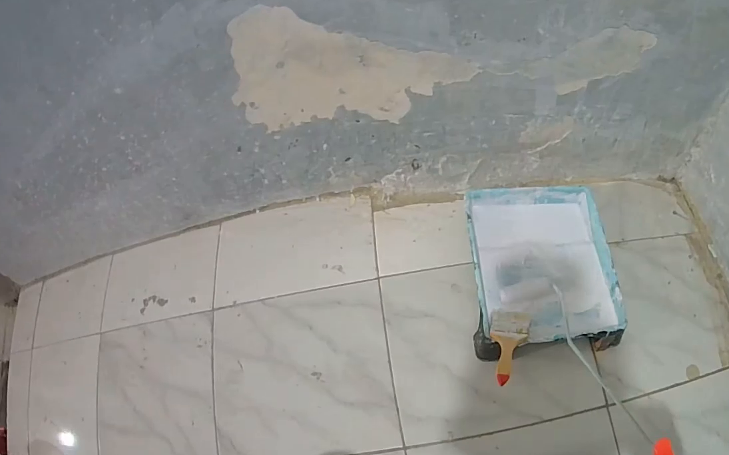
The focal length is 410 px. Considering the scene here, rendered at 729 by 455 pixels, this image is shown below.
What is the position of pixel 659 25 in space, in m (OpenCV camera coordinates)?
(0.503, -0.415, 0.557)

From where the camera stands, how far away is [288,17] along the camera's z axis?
605mm

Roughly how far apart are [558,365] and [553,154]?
49.1 centimetres

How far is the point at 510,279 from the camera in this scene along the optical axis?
2.507 feet

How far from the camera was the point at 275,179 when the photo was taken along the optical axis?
949mm

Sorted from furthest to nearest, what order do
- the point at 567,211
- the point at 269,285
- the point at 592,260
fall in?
the point at 269,285 → the point at 567,211 → the point at 592,260

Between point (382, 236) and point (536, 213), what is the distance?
338 millimetres

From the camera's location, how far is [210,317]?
900mm

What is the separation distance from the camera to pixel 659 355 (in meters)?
0.647

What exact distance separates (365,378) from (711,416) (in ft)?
2.395

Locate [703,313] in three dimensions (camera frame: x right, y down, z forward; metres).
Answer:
(0.742, 0.167, 0.669)

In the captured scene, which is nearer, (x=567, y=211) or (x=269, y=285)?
(x=567, y=211)

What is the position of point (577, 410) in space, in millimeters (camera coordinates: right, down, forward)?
(391, 340, 638)

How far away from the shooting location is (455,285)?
82.1 cm

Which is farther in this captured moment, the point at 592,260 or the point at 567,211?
the point at 567,211

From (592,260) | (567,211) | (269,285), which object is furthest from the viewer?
(269,285)

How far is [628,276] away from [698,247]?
0.795 ft

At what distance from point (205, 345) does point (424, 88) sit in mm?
714

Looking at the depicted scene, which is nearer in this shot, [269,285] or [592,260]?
[592,260]

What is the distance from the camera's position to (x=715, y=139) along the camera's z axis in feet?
2.359

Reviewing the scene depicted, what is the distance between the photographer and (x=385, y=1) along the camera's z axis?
1.935ft

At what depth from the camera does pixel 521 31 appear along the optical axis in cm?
62.9

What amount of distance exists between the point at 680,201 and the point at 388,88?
0.771m
